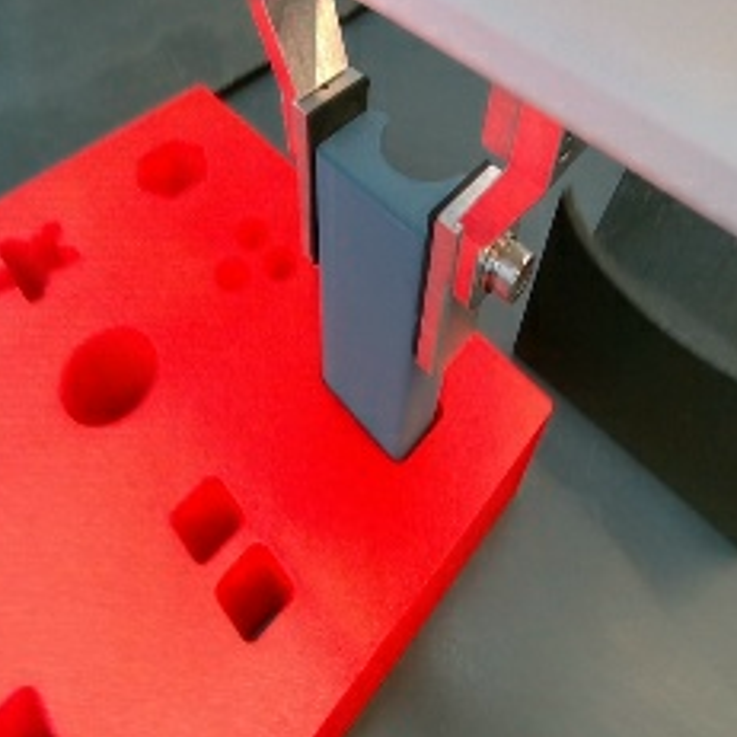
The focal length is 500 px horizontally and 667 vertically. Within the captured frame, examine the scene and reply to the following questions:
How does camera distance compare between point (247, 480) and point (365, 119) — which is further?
point (247, 480)

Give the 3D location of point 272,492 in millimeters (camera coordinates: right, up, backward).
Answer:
(-31, -30, -160)

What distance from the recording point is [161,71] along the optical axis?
0.335 meters

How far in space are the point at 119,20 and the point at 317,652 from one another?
12.72 inches

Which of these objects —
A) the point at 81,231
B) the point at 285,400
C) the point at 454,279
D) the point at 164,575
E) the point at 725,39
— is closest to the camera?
the point at 725,39

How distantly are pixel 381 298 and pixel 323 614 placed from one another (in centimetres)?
7.0

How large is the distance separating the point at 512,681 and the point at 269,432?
111mm

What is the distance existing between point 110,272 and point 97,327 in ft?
0.075

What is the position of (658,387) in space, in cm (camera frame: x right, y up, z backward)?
(11.6, -0.6, -20.3)

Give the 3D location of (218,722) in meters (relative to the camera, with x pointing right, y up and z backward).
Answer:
(-0.040, -0.071, -0.128)

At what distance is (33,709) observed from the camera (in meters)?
0.138

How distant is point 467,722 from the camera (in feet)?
0.571

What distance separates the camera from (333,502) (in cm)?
15.9

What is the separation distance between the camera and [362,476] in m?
0.164

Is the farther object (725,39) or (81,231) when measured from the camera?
(81,231)

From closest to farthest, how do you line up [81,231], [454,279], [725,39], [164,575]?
[725,39] → [454,279] → [164,575] → [81,231]

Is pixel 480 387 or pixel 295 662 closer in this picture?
pixel 295 662

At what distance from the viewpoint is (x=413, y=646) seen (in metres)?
0.185

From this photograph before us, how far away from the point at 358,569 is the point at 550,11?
118 mm

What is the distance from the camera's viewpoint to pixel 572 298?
0.700 ft

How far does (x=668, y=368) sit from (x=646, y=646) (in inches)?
3.14

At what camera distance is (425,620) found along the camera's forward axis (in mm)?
190

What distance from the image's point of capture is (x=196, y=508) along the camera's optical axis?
6.41 inches
